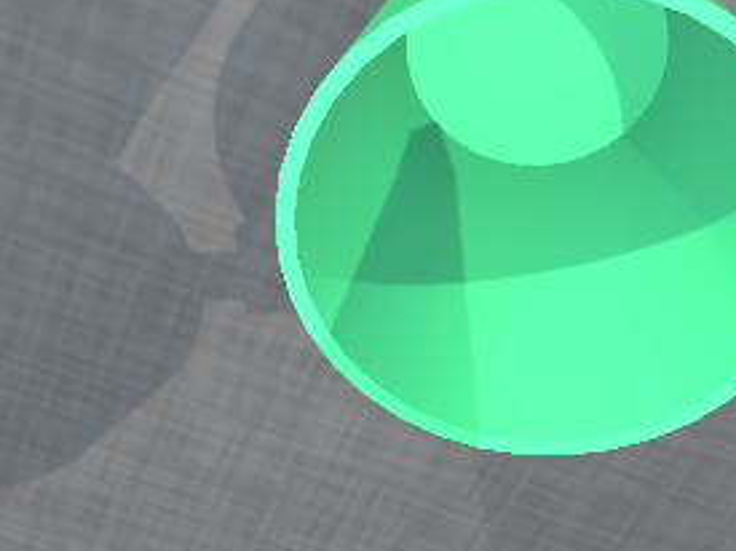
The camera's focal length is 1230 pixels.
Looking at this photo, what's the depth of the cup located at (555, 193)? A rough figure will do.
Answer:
Roughly 270 mm
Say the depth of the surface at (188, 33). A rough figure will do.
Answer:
Roughly 274 mm
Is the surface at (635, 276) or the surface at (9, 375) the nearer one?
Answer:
The surface at (635, 276)
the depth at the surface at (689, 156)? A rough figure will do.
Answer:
Roughly 245 mm
